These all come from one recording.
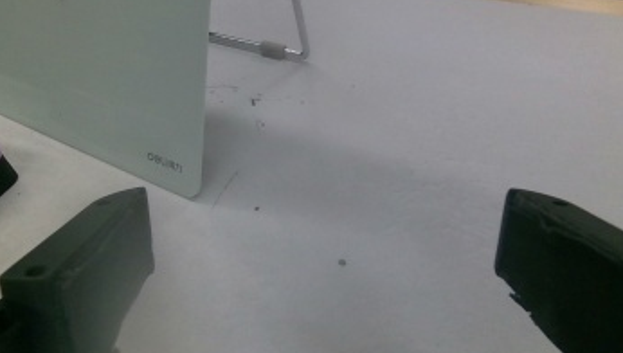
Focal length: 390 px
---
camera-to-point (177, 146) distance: 0.173 meters
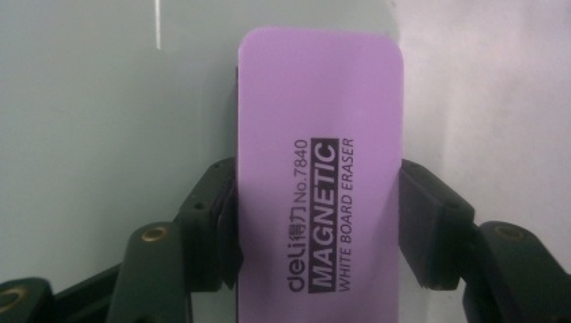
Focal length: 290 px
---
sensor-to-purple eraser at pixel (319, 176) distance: 0.078 meters
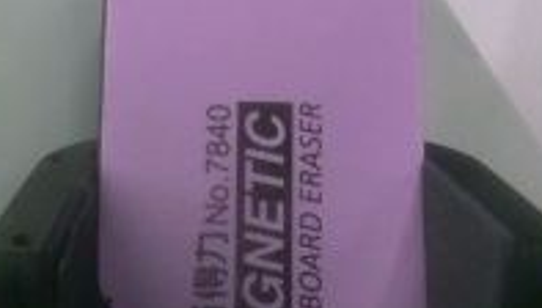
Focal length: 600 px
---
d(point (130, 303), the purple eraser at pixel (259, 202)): 0.022 meters
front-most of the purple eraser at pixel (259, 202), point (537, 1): the purple eraser at pixel (259, 202)
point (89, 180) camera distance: 0.082 meters
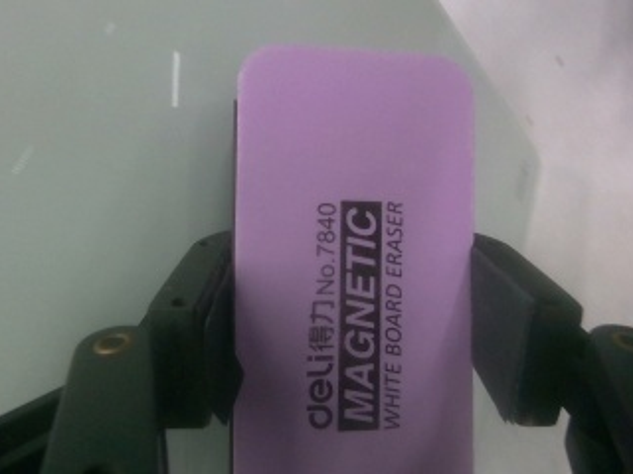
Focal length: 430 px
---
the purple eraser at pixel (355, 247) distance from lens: 0.078 meters
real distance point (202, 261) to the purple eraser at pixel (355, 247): 0.028 meters
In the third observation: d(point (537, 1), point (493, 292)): 0.376 meters
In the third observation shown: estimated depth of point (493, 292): 0.073 meters
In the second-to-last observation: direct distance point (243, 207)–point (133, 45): 0.028 meters
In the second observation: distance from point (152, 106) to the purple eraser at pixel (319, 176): 0.112 meters
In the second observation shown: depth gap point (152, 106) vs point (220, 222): 0.084 meters
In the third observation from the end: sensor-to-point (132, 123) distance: 0.148 meters
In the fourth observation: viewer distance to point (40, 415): 0.060 meters
